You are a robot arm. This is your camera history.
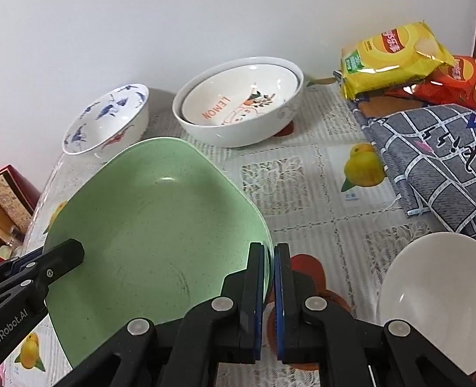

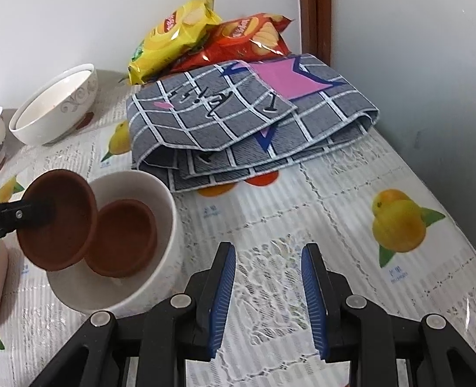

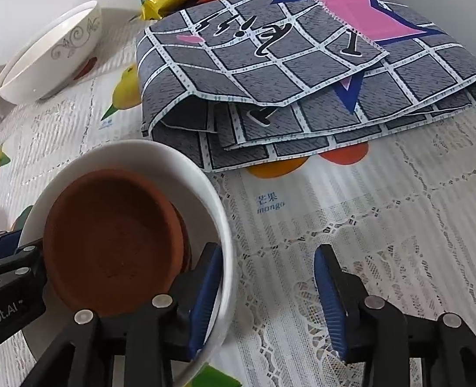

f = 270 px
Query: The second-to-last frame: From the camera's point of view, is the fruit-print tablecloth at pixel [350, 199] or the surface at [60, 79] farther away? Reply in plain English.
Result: As for the surface at [60, 79] and the fruit-print tablecloth at pixel [350, 199], the farther away is the surface at [60, 79].
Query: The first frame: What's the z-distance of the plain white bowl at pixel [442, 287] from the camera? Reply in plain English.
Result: From the lens, the plain white bowl at pixel [442, 287] is about 7.3 in away.
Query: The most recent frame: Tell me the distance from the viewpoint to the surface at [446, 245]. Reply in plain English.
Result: From the lens, the surface at [446, 245] is about 4.8 in away.
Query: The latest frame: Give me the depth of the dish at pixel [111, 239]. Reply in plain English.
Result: Seen from the camera, the dish at pixel [111, 239] lies at a depth of 4.9 in.
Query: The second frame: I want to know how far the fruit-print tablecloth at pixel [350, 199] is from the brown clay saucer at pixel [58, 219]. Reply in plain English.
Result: A straight line from the fruit-print tablecloth at pixel [350, 199] to the brown clay saucer at pixel [58, 219] would be 9.7 in long.
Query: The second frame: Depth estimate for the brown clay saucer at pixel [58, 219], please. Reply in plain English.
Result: Measured from the camera, the brown clay saucer at pixel [58, 219] is 6.5 in away.
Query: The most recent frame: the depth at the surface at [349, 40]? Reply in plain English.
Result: The estimated depth of the surface at [349, 40] from the camera is 6.8 in.
